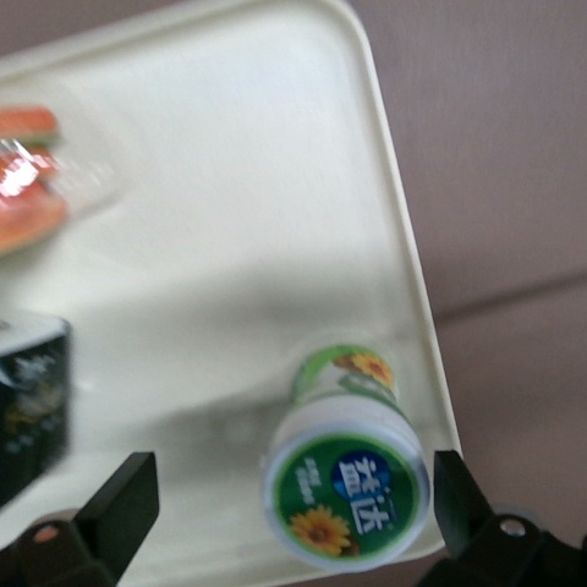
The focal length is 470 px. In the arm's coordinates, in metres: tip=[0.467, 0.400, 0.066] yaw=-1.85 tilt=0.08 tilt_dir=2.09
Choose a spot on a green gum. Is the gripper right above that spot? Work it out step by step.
Green gum: pixel (346, 472)
Going straight down, the gripper lands at: (299, 456)
Gap right in the image ≈ 0.015 m
Gap up in the image ≈ 0.001 m
Image right, in the arm's axes = (cos(yaw), sin(yaw)) = (cos(-1.85), sin(-1.85)) = (-0.276, -0.961)
Image up, in the arm's axes = (-sin(yaw), cos(yaw)) = (0.961, -0.276)
Move = gap right × image right + gap up × image up = 0.015 × (-0.276, -0.961) + 0.001 × (0.961, -0.276) = (-0.003, -0.015) m
Goal = tip + move = (0.467, 0.400) + (-0.003, -0.015) = (0.464, 0.385) m
Distance to move = √((-0.003)² + (-0.015)²) = 0.015 m
Lined up (within 0.02 m)? 0.015 < 0.02, so yes
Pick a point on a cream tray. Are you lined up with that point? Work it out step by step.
Cream tray: pixel (240, 220)
Going straight down, the gripper lands at: (299, 456)
Gap right in the image ≈ -0.034 m
Gap up in the image ≈ 0.076 m
Image right, in the arm's axes = (cos(yaw), sin(yaw)) = (cos(-1.85), sin(-1.85)) = (-0.276, -0.961)
Image up, in the arm's axes = (-sin(yaw), cos(yaw)) = (0.961, -0.276)
Move = gap right × image right + gap up × image up = -0.034 × (-0.276, -0.961) + 0.076 × (0.961, -0.276) = (0.082, 0.012) m
Goal = tip + move = (0.467, 0.400) + (0.082, 0.012) = (0.549, 0.412) m
Distance to move = √(0.082² + 0.012²) = 0.083 m
Lined up (within 0.02 m)? 0.083 ≥ 0.02, so no
